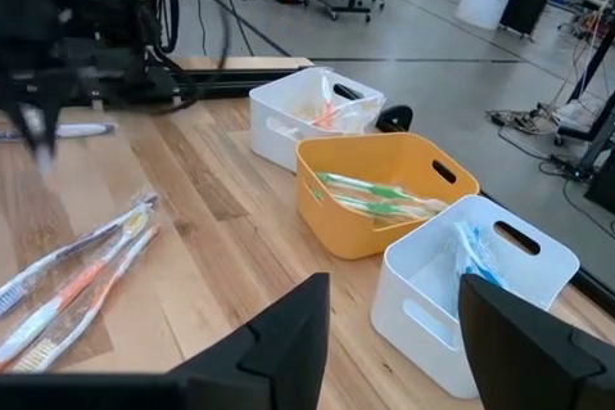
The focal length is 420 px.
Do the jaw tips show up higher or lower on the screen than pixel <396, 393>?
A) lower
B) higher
B) higher
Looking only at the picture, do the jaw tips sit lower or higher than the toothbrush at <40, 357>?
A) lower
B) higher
B) higher
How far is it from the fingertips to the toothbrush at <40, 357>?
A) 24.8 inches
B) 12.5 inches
B) 12.5 inches
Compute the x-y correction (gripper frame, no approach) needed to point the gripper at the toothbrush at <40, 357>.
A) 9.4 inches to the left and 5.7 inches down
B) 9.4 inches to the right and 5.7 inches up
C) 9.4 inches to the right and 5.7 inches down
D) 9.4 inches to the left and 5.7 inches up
A) 9.4 inches to the left and 5.7 inches down
